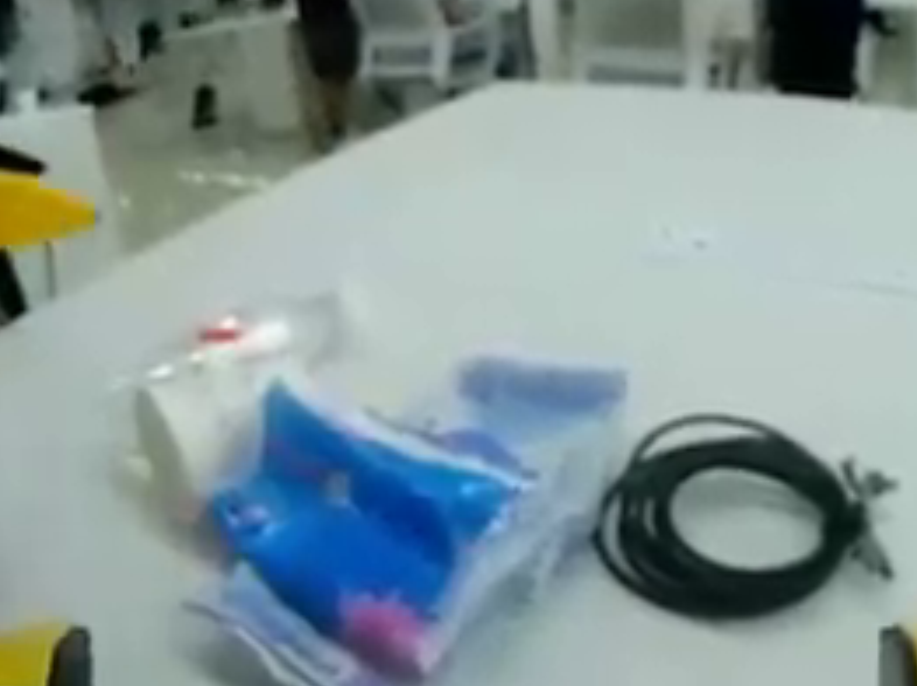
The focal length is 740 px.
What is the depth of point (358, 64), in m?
3.39
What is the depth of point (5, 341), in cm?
55.7
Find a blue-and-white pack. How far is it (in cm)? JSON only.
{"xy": [383, 537], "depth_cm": 28.2}
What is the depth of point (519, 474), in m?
0.33
